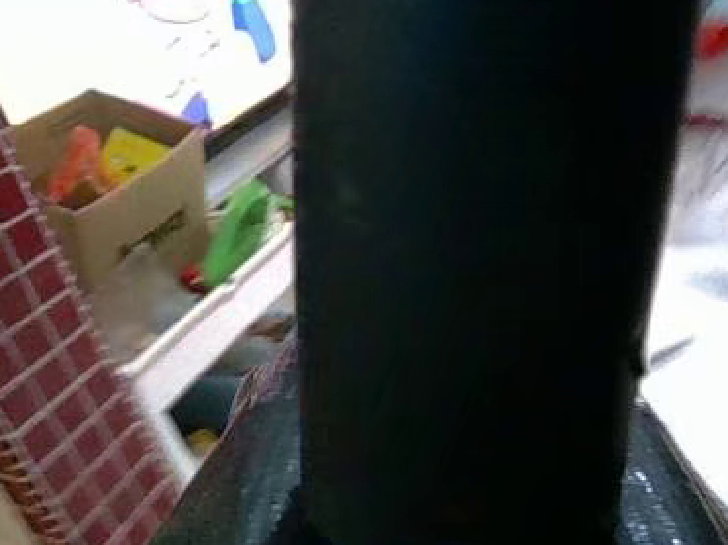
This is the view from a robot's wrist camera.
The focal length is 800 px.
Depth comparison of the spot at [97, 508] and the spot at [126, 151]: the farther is the spot at [126, 151].
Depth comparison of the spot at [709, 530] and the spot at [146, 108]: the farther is the spot at [146, 108].
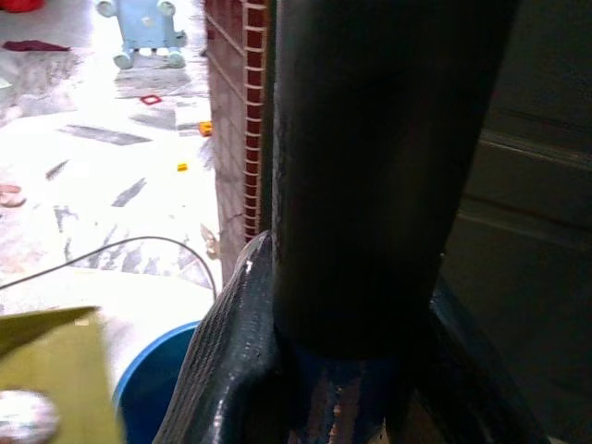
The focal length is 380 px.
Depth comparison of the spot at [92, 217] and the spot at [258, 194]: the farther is the spot at [92, 217].
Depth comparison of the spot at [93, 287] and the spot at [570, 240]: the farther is the spot at [93, 287].
